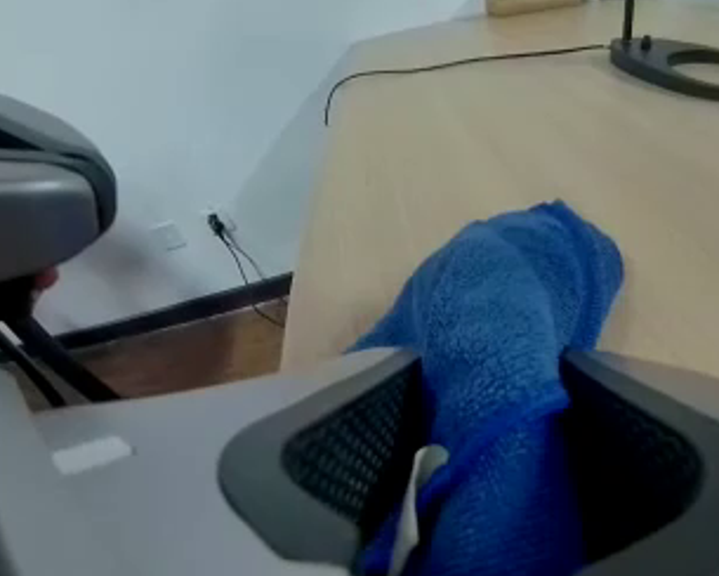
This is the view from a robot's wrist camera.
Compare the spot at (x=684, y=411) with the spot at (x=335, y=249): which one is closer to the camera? The spot at (x=684, y=411).
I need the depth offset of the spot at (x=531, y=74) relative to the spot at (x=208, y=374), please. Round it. -39 in.
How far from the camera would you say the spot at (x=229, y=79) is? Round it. 35 in.
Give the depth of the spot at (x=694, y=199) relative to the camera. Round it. 6 in.
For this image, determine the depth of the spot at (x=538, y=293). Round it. 4 in.
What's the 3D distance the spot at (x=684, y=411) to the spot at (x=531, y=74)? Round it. 17 in.
